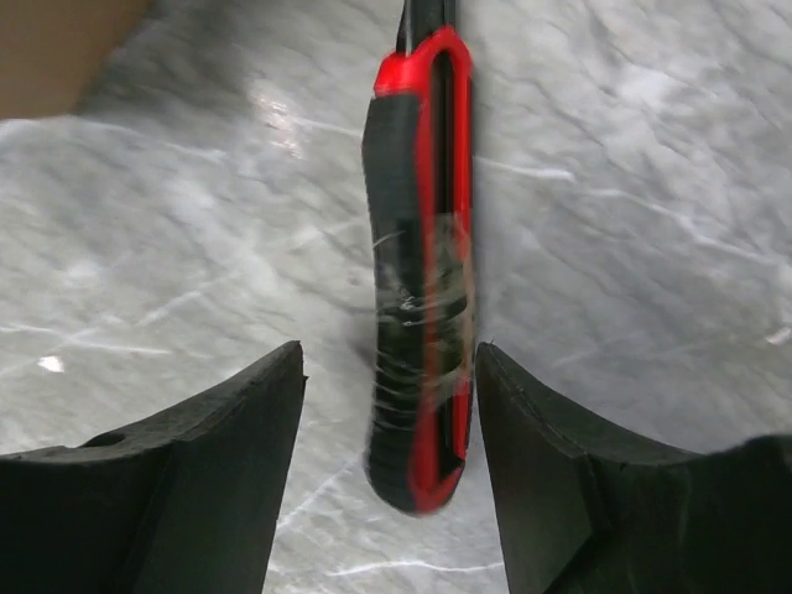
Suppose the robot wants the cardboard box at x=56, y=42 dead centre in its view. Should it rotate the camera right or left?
Left

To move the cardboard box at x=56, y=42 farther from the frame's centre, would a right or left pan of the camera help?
Right

